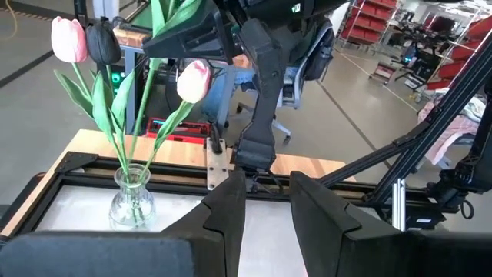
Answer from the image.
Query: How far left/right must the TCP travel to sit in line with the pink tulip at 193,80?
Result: Left by 7 cm
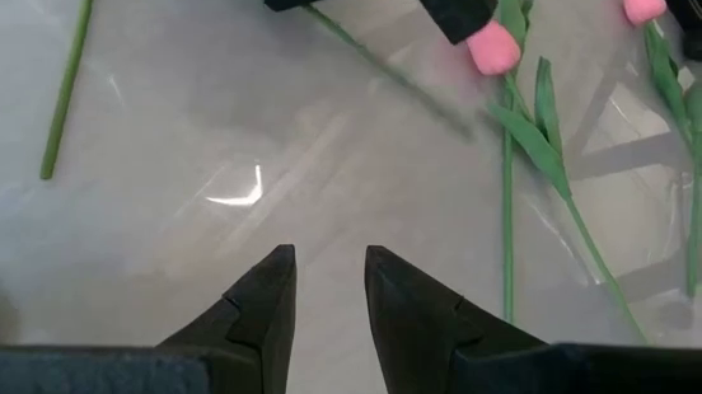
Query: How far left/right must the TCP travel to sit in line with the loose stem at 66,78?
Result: Left by 11 cm
